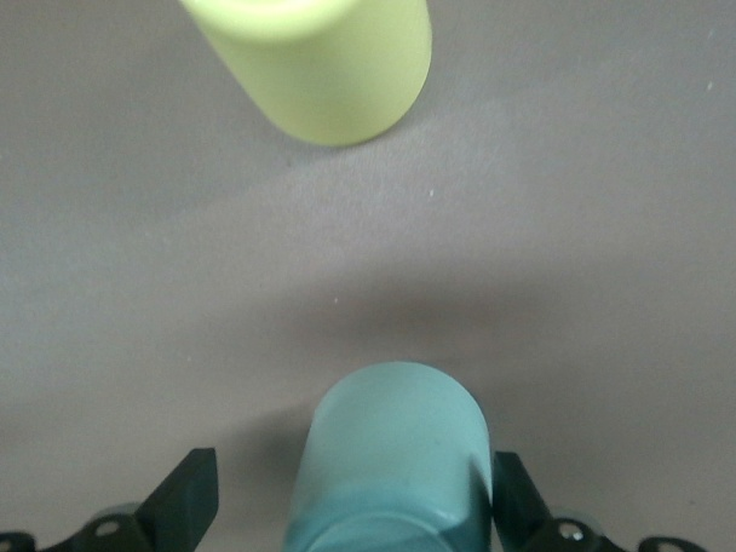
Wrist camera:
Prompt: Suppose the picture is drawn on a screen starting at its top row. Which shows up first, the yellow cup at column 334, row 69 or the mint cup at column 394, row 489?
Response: the yellow cup

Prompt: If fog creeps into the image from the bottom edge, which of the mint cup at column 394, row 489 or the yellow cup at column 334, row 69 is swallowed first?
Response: the mint cup

